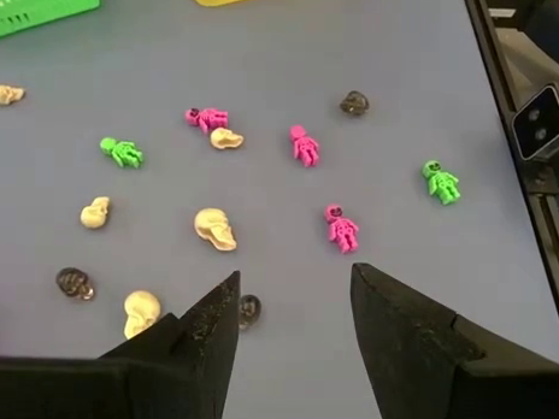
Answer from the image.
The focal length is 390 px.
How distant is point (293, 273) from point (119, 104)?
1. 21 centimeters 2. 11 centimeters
1. 21 centimeters
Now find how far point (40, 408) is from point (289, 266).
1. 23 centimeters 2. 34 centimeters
1. 23 centimeters
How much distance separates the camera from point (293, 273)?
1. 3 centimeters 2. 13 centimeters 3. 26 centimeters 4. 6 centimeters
3. 26 centimeters
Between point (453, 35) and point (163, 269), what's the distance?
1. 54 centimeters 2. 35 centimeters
2. 35 centimeters
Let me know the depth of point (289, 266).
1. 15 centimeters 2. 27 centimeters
2. 27 centimeters
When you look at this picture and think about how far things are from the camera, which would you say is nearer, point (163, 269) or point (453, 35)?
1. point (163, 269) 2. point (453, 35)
1. point (163, 269)
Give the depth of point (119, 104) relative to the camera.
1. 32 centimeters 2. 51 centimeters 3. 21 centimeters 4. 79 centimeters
1. 32 centimeters
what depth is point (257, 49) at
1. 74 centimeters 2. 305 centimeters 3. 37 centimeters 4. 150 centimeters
3. 37 centimeters
